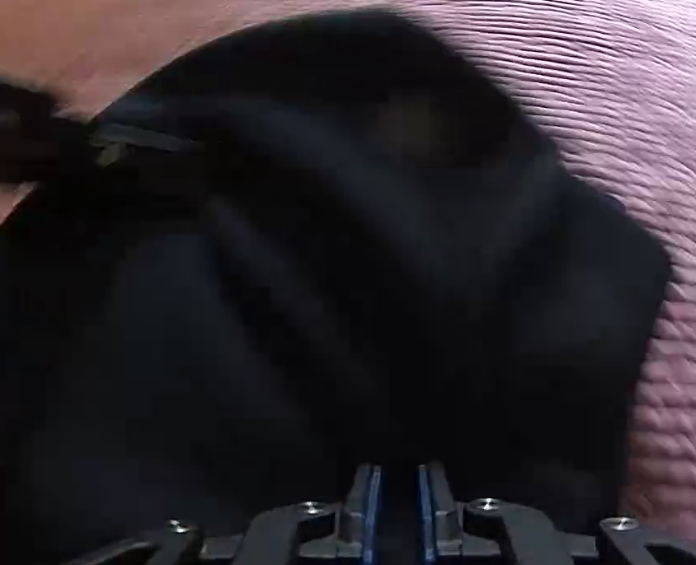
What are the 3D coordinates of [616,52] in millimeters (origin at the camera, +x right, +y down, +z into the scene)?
(186, -169, 388)

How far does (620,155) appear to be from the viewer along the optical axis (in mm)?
307

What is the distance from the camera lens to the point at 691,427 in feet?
0.648

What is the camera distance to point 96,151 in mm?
229

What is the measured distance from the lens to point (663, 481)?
0.186 metres

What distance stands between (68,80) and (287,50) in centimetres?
28.6

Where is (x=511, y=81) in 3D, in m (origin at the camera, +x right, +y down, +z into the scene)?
(0.101, -0.129, 0.365)

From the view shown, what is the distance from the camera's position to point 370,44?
245 mm

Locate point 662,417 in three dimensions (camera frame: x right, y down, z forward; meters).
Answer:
(0.116, 0.049, 0.202)

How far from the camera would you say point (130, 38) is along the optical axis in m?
0.480

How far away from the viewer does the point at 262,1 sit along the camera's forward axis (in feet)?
1.615

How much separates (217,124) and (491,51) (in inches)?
9.11

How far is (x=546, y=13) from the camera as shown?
0.435 meters

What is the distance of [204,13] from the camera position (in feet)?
1.614
